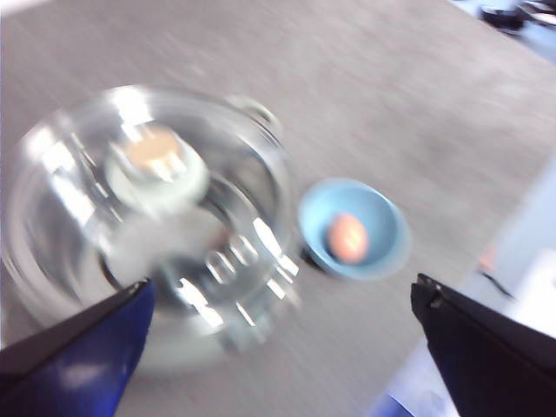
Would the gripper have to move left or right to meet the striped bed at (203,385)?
I can't see the striped bed here.
